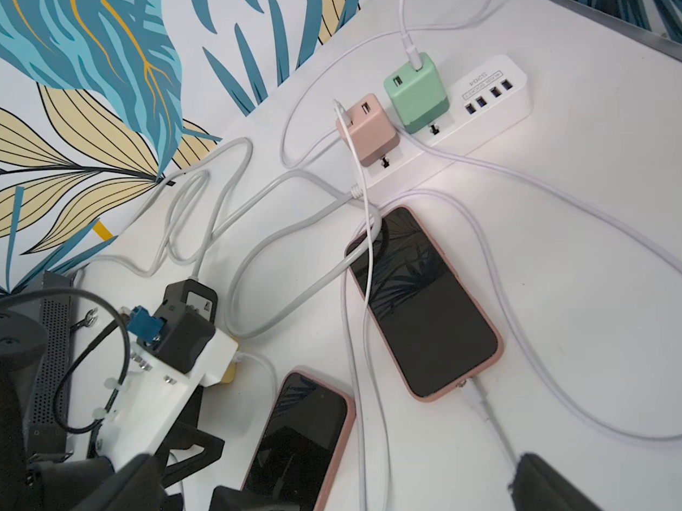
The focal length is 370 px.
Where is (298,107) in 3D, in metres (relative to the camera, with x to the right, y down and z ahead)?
(-0.060, -0.189, 0.505)

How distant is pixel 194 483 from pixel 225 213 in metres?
0.296

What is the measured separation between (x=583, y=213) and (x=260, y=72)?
48.2 cm

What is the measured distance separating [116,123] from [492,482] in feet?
2.002

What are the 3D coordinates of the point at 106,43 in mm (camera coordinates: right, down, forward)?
(-305, -255, 472)

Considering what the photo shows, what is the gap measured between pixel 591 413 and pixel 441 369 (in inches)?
3.47

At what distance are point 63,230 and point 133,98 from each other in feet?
0.831

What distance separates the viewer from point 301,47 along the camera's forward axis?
1.847ft

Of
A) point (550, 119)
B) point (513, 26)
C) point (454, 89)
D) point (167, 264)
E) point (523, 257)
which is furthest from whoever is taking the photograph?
point (167, 264)

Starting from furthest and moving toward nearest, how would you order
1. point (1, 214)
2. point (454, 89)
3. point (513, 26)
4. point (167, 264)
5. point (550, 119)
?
point (1, 214)
point (167, 264)
point (513, 26)
point (454, 89)
point (550, 119)

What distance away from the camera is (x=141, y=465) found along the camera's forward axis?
0.286 feet

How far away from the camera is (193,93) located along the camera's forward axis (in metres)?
0.548

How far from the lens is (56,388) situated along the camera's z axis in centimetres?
49.0

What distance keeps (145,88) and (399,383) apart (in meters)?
0.510

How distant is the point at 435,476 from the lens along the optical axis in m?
0.241

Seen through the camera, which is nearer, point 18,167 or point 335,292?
point 335,292

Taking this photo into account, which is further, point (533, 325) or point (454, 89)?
point (454, 89)

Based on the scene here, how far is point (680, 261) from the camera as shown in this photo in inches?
8.80

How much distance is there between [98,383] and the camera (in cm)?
47.8

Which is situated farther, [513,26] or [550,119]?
[513,26]

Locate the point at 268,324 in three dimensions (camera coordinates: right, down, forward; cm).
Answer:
(-7.4, 6.6, 36.7)

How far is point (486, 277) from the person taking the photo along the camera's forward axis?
10.98 inches

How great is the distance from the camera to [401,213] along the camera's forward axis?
1.076 feet
